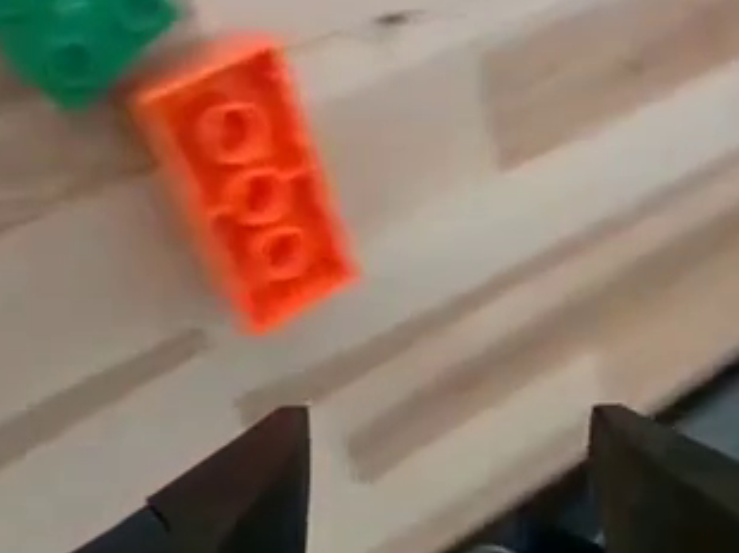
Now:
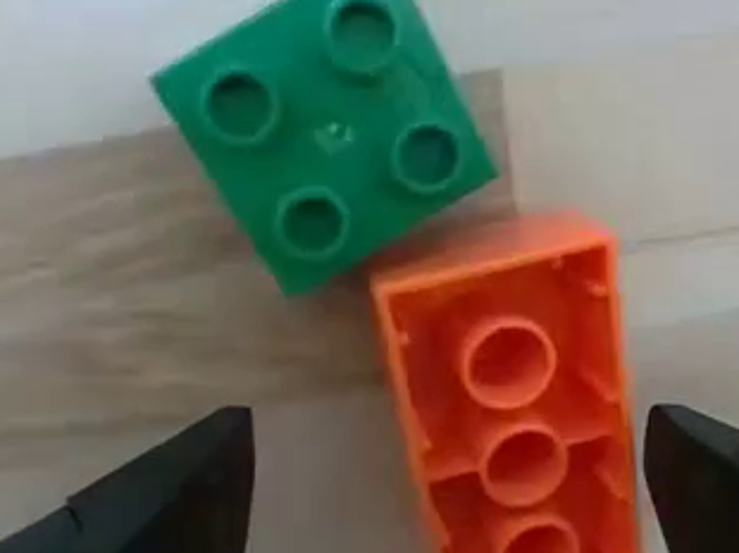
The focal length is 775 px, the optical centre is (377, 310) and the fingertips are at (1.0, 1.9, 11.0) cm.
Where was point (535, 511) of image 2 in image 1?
[275, 225]
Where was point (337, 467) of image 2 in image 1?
[128, 236]
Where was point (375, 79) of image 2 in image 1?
out of view
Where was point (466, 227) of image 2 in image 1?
[171, 52]
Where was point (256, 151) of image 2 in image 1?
[23, 19]
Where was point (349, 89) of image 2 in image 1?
out of view
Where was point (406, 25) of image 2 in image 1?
out of view
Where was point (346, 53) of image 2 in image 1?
out of view
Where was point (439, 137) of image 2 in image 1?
out of view
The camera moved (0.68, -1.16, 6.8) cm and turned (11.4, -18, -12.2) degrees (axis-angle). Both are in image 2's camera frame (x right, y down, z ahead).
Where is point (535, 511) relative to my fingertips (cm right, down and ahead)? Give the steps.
Same point in image 1: (275, 225)
Lens distortion: small
With the camera's turn undone = (275, 225) rotated by (-11.4, 18, 12.2) degrees = (523, 386)
Parallax in y = 386 - 511 = -125 px
Pixels from centre = 386 - 310 = 76 px
Depth = (focal length * move down - pixels from centre * move ahead) / parallax = (775 * (-1.16) - 76 * 6.8) / (-125) = (-899 - 516.8) / (-125) = -1415.8 / (-125) = 11.3 cm
Right of the camera = (x - centre x) * depth / focal length = (535 - 377) * 11.3 / 775 = 2.3 cm
Down from the camera = (y - centre y) * depth / focal length = (511 - 310) * 11.3 / 775 = 2.9 cm
From the fingertips = (right, down, depth) - fingertips = (2.3, 2.9, 11.3) - (1.0, 1.9, 11.0) = (1.3, 1.0, 0.3) cm
Between the fingers? maybe
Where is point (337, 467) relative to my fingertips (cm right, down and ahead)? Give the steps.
Same point in image 1: (128, 236)
Lens distortion: small
With the camera's turn undone = (128, 236) rotated by (-11.4, 18, 12.2) degrees = (383, 367)
Parallax in y = 367 - 467 = -100 px
Pixels from centre = 367 - 310 = 57 px
Depth = (focal length * move down - pixels from centre * move ahead) / parallax = (775 * (-1.16) - 57 * 6.8) / (-100) = (-899 - 387.6) / (-100) = -1286.6 / (-100) = 12.9 cm
Right of the camera = (x - centre x) * depth / focal length = (337 - 377) * 12.9 / 775 = -0.7 cm
Down from the camera = (y - centre y) * depth / focal length = (467 - 310) * 12.9 / 775 = 2.6 cm
From the fingertips = (right, down, depth) - fingertips = (-0.7, 2.6, 12.9) - (1.0, 1.9, 11.0) = (-1.7, 0.7, 1.9) cm
Between the fingers? no
